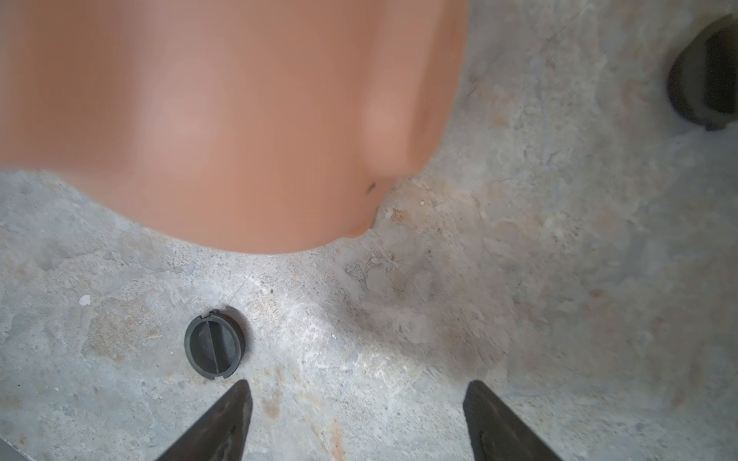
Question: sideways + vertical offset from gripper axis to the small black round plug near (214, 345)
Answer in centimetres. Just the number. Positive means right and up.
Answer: [-8.2, -2.6]

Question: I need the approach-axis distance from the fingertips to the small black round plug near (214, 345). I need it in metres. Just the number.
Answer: 0.044

